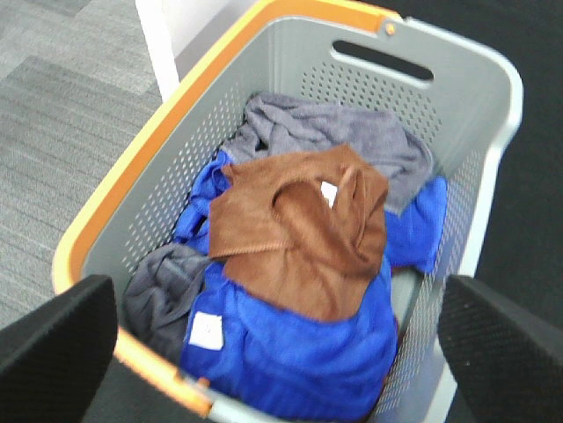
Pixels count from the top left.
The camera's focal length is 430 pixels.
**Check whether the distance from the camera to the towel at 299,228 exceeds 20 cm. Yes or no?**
yes

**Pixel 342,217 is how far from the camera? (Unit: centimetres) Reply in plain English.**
The distance between the lens and pixel 342,217 is 40.4 cm.

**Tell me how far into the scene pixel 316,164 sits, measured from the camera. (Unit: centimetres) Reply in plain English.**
In camera coordinates, pixel 316,164 has a depth of 42.8 cm.

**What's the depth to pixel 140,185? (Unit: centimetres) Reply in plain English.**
Judging by eye, pixel 140,185 is 35.5 cm from the camera.

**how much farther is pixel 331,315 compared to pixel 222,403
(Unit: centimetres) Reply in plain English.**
Relative to pixel 222,403, pixel 331,315 is further back by 13.8 cm.

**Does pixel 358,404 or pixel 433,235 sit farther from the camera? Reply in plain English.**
Looking at pixel 358,404 and pixel 433,235, the one further back is pixel 433,235.

